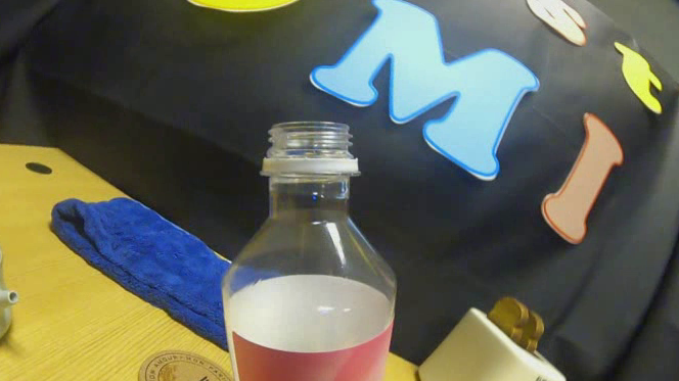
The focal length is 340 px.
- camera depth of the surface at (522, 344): 33.1 centimeters
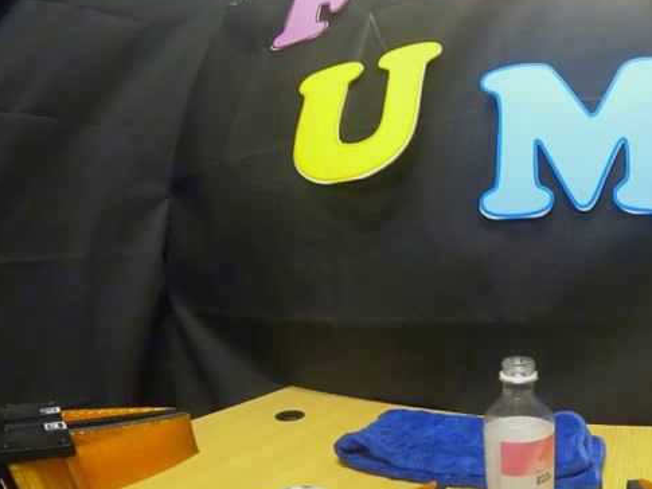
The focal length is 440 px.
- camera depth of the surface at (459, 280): 67.4 centimeters
